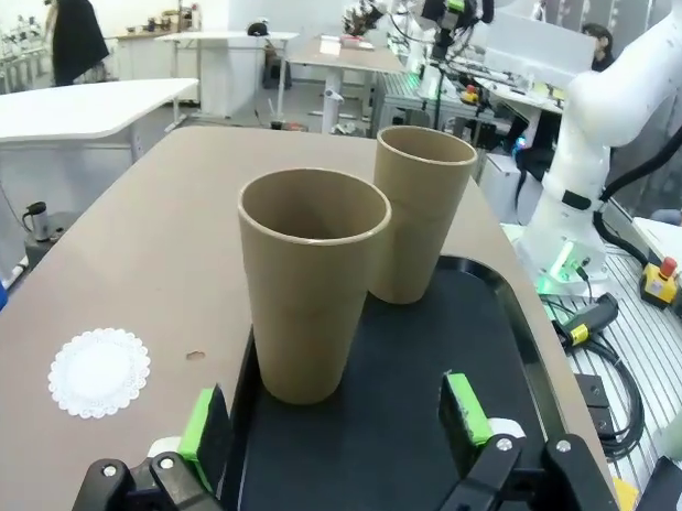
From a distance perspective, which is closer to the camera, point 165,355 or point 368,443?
point 368,443

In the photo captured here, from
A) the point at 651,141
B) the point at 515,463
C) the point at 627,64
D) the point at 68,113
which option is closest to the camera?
the point at 515,463

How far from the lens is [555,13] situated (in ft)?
12.61

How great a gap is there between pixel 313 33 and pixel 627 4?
361.0 centimetres

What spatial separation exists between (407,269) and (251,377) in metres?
0.17

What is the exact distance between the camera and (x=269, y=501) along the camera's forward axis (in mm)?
221

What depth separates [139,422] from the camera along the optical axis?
0.25m

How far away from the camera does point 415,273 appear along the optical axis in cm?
36.8

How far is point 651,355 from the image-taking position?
55.0cm

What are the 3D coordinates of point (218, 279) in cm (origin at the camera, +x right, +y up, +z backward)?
(-12.5, -2.4, -39.6)

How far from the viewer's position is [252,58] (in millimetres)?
3803

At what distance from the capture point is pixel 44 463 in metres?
0.20

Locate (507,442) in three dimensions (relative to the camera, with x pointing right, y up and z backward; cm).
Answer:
(4.6, -5.1, -9.5)

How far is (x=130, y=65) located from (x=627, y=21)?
16.276 feet

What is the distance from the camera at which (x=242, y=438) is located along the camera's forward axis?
0.832 ft

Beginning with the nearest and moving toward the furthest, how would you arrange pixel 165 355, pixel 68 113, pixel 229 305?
pixel 165 355, pixel 229 305, pixel 68 113

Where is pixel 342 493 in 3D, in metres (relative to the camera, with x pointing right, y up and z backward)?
(0.001, -0.158, -0.232)

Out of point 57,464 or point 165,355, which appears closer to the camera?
point 57,464

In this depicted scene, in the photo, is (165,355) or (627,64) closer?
(165,355)

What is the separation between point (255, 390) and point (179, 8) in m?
4.19

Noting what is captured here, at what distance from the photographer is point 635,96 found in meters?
0.46

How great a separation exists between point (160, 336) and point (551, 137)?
242.0 centimetres

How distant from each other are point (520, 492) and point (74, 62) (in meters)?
3.98
